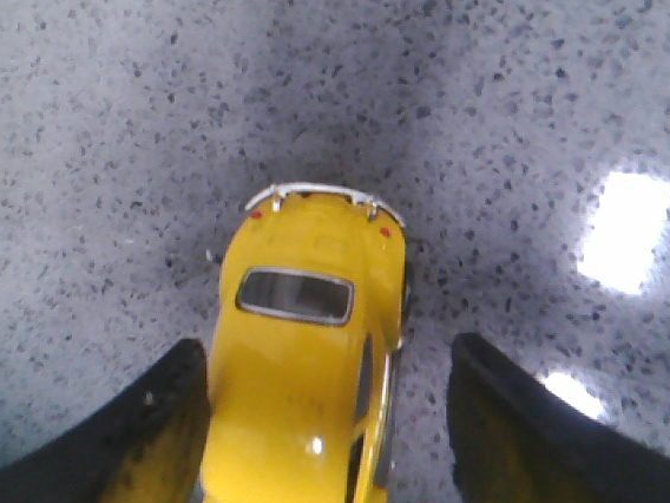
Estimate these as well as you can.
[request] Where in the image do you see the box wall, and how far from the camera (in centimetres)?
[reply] This photo doesn't show any box wall.
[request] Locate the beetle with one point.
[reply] column 304, row 384
